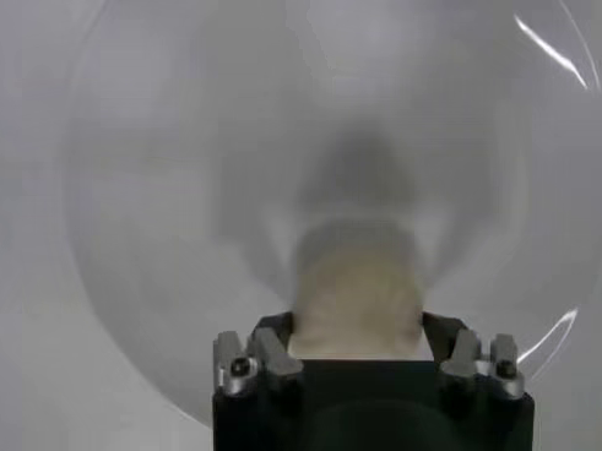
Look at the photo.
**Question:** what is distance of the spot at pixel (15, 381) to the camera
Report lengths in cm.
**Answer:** 25.1 cm

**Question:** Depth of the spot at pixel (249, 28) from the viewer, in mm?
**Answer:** 227 mm

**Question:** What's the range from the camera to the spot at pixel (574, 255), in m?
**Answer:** 0.242 m

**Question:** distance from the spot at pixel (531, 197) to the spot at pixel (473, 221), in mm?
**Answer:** 40 mm

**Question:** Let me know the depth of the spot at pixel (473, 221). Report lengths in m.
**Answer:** 0.242 m

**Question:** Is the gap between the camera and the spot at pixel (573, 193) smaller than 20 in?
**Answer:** yes

